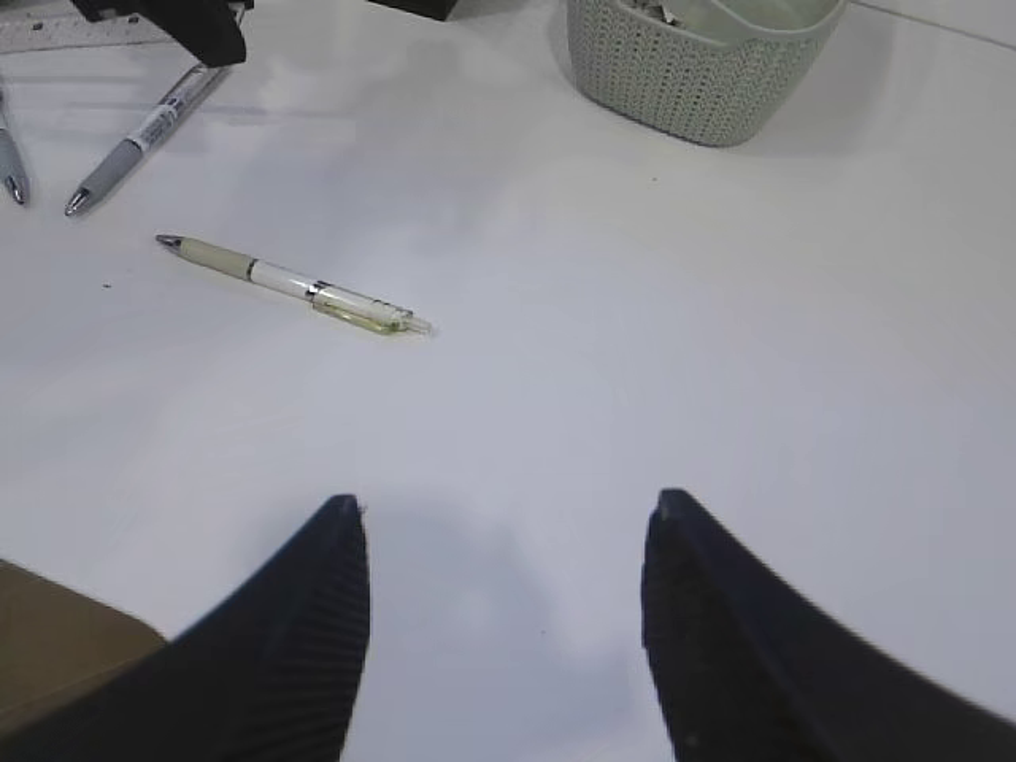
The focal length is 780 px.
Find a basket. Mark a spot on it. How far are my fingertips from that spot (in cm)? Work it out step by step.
Where the fingertips would meet: pixel (503, 514), depth ~ 12.1 cm
Basket: pixel (707, 75), depth ~ 43.1 cm
Ahead = object depth - fingertip depth = 43.1 - 12.1 = 31.0 cm
Right of the fingertips ~ 10.9 cm
Down from the fingertips ~ -17.7 cm
Straight-line distance = sqrt(ahead**2 + right**2 + down**2) = sqrt(31.0**2 + 10.9**2 + (-17.7)**2) = 37.3 cm
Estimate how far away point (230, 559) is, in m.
0.323
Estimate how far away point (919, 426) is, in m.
0.384
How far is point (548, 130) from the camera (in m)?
0.480
